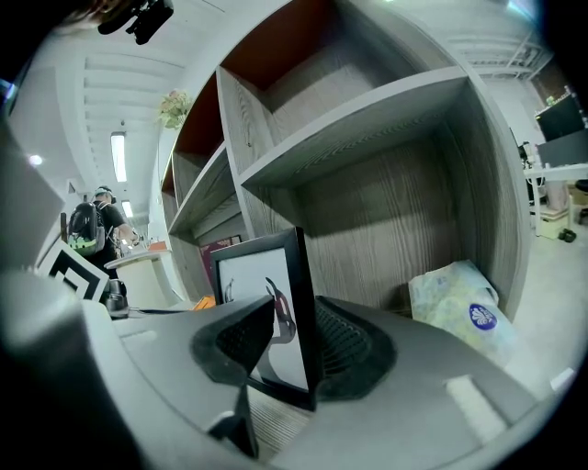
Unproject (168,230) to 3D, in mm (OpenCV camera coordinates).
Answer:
(-555, 3, 486)

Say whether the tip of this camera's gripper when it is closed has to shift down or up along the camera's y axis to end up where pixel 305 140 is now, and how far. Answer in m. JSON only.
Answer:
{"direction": "up", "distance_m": 0.131}

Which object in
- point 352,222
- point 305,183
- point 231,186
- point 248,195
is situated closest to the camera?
point 248,195

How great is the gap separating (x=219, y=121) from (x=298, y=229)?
0.42m

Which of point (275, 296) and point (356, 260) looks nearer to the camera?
point (275, 296)

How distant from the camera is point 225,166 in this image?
211 mm

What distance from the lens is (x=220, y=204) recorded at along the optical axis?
15.66 inches

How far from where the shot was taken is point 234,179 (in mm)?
162

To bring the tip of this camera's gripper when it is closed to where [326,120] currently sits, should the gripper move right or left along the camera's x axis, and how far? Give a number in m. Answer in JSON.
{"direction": "right", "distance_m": 0.032}

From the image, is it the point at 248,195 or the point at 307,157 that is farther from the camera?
the point at 248,195

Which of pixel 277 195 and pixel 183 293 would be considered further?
pixel 183 293

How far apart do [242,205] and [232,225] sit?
0.912 ft

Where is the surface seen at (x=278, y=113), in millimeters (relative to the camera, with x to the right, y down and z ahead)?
(-35, -256, 250)

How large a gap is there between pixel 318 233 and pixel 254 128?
221 mm

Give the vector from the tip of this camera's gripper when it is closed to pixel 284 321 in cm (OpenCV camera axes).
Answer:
(-0.3, 3.5, 1.3)

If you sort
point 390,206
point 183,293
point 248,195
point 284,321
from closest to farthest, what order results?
point 284,321 → point 248,195 → point 390,206 → point 183,293

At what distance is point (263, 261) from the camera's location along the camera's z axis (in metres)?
0.14

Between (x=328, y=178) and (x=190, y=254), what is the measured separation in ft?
2.24

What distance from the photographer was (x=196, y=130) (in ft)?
0.97

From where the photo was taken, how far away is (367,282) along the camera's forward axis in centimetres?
22.3

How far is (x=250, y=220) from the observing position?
161 mm

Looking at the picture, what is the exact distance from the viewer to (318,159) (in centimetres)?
15.4

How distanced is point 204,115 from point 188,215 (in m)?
0.30

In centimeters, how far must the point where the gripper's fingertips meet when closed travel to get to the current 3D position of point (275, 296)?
2.6

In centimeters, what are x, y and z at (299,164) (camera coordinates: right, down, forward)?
(0.6, -7.8, 15.5)

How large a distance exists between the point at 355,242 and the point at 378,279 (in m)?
0.08

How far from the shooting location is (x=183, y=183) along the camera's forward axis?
13.74 inches
